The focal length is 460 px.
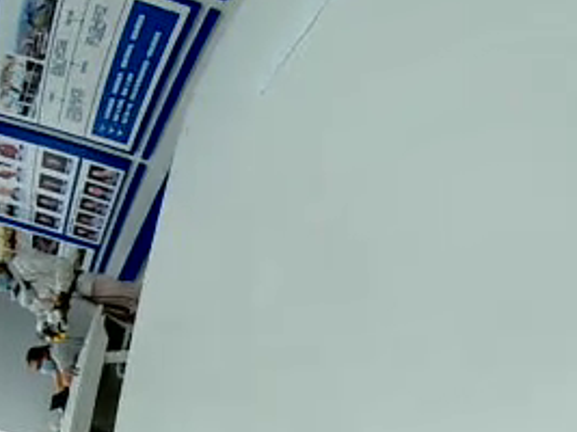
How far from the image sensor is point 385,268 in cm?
18.1

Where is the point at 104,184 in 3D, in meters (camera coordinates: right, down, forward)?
(-1.255, -0.254, 2.997)

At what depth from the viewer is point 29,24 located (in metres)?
2.015

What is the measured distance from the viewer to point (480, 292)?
13.2 cm

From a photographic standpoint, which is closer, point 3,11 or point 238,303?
point 238,303

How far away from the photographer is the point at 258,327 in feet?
0.893

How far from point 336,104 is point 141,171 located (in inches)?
111.12

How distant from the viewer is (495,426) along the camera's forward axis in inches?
4.13

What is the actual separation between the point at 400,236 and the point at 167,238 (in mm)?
580

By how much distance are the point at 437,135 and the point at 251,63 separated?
1.519ft

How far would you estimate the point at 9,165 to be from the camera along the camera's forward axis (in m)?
2.767

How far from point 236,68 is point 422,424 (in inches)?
25.41

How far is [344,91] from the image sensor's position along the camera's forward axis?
0.932 feet

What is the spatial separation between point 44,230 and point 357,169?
3.674 meters

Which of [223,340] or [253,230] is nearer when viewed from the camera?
[223,340]

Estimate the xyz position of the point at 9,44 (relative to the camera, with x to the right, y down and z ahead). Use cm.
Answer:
(-146.9, -104.9, 208.0)

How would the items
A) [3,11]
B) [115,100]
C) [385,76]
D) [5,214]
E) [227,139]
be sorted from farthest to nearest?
[5,214] > [115,100] > [3,11] > [227,139] > [385,76]

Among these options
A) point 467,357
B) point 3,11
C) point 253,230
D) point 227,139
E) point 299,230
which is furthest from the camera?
point 3,11

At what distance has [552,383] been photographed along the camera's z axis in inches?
3.78

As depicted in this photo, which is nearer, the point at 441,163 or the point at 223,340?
the point at 441,163

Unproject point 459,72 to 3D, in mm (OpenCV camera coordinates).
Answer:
(74, -64, 182)

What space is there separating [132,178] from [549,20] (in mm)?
3055

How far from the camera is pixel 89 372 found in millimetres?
1794
